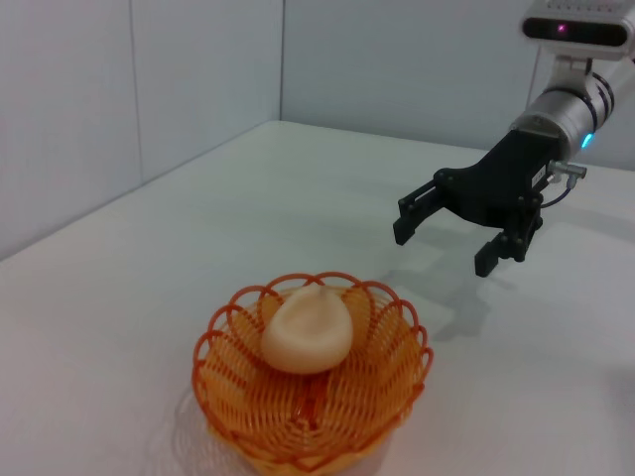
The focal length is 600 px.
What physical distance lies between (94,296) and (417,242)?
1.008 feet

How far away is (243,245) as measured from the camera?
0.58 metres

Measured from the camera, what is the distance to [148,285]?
1.659ft

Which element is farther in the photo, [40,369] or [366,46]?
[366,46]

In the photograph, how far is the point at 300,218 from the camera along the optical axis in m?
0.64

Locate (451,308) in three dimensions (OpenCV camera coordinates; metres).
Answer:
(0.117, 0.057, 0.502)

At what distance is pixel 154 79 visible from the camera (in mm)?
669

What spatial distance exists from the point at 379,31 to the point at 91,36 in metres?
0.45

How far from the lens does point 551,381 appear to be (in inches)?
16.82

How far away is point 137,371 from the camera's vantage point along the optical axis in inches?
16.14

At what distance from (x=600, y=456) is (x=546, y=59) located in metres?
0.61

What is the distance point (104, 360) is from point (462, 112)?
25.91 inches

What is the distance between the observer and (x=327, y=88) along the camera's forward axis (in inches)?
37.03

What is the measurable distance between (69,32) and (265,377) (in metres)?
0.36

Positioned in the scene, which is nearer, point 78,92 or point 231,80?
point 78,92

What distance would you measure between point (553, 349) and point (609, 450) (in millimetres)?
99

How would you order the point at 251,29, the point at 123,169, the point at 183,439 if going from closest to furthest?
1. the point at 183,439
2. the point at 123,169
3. the point at 251,29

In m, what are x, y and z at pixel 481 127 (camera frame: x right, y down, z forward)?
(0.251, -0.167, 0.894)

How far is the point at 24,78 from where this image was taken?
511mm

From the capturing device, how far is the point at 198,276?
52.1cm

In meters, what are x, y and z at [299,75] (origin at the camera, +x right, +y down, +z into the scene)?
(-0.018, -0.258, 0.946)

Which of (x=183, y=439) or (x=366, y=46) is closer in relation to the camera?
(x=183, y=439)

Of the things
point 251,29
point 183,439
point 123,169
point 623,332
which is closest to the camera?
point 183,439
